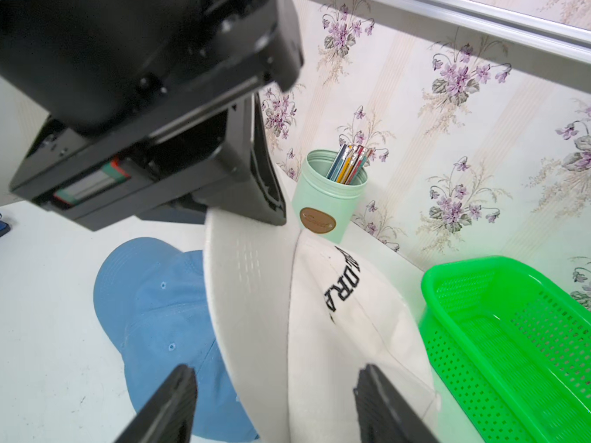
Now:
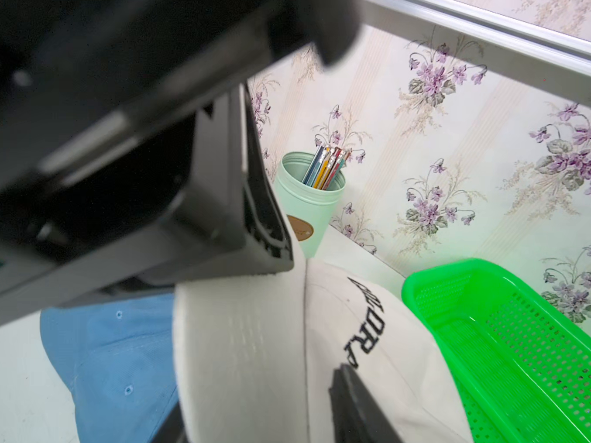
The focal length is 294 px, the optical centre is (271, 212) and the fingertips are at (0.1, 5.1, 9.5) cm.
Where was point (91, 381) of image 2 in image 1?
[140, 339]
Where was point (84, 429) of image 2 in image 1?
[131, 382]
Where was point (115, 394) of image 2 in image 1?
[160, 350]
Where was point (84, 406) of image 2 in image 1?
[133, 362]
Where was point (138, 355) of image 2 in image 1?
[179, 318]
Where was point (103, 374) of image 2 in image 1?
[150, 333]
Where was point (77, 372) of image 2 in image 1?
[127, 332]
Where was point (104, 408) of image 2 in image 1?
[150, 361]
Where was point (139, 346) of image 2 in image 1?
[180, 311]
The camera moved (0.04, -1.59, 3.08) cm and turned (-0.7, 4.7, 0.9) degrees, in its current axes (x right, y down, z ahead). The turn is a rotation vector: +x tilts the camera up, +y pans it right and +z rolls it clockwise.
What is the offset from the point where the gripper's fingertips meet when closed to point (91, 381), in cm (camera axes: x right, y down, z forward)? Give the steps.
Same point in image 1: (140, 339)
Lens distortion: small
With the camera's turn undone = (140, 339) rotated by (0.7, -4.7, -0.9) degrees = (113, 342)
Shift in y = 342 − 381 = -39 px
Pixels from centre = 342 − 212 = 130 px
Depth = (focal length × move down − pixels from centre × move ahead) / shift = (294 × (-1.59) − 130 × 3.08) / (-39) = (-467.46 − 400.4) / (-39) = -867.86 / (-39) = 22.3 cm
Right of the camera ≈ -13.8 cm
Down from the camera ≈ 12.1 cm
From the fingertips = (right, down, depth) − fingertips = (-13.8, 12.1, 22.3) − (0.1, 5.1, 9.5) = (-13.9, 7.0, 12.8) cm
Between the fingers? no
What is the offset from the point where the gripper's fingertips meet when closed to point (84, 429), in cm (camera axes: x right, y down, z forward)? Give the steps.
Same point in image 1: (131, 382)
Lens distortion: small
With the camera's turn undone = (131, 382) rotated by (0.7, -4.7, -0.9) degrees = (104, 387)
Shift in y = 387 − 429 = -42 px
Pixels from centre = 387 − 212 = 175 px
Depth = (focal length × move down − pixels from centre × move ahead) / shift = (294 × (-1.59) − 175 × 3.08) / (-42) = (-467.46 − 539) / (-42) = -1006.46 / (-42) = 24.0 cm
Right of the camera ≈ -15.3 cm
Down from the camera ≈ 16.6 cm
From the fingertips = (right, down, depth) − fingertips = (-15.3, 16.6, 24.0) − (0.1, 5.1, 9.5) = (-15.4, 11.5, 14.5) cm
Between the fingers? no
